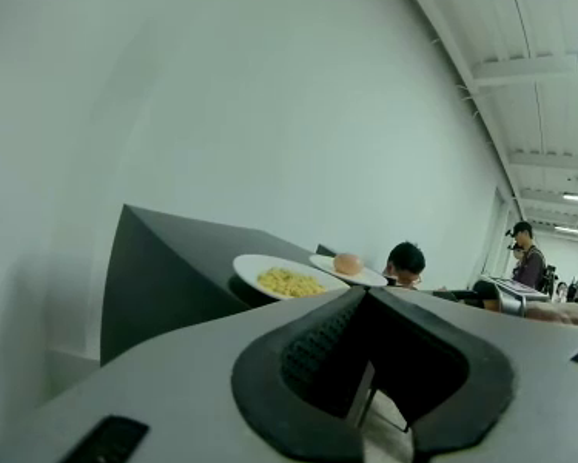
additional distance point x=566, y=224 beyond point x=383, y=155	1.30 m.
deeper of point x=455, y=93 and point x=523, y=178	Point x=523, y=178.
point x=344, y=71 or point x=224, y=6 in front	Point x=224, y=6.
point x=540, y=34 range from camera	0.62 m.
